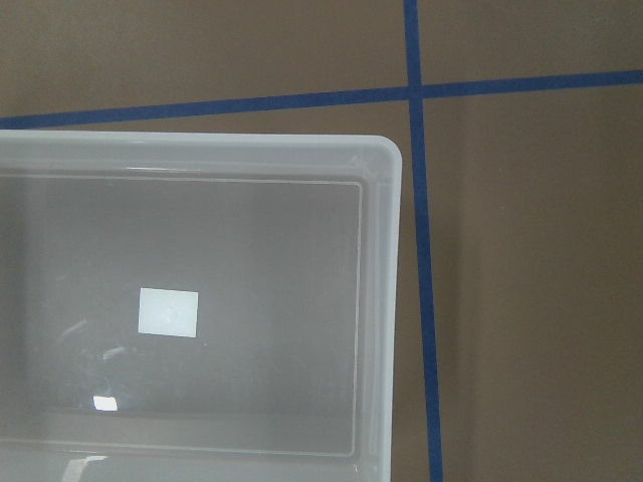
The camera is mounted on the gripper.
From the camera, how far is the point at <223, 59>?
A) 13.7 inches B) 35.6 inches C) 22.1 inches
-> A) 13.7 inches
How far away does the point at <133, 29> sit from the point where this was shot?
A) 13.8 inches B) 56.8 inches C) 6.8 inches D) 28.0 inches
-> A) 13.8 inches
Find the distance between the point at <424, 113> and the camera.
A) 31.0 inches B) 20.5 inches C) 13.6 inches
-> C) 13.6 inches
